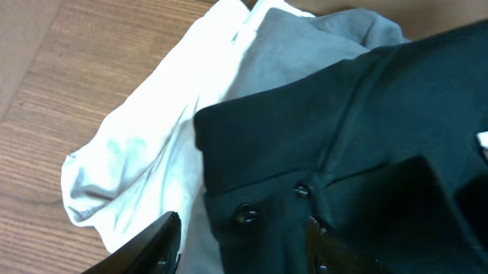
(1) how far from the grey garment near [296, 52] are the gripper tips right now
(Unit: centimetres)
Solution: about 14.9 cm
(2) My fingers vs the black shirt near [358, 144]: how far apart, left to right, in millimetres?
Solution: right by 71 mm
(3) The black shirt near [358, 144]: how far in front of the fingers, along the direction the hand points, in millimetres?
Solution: about 64 mm
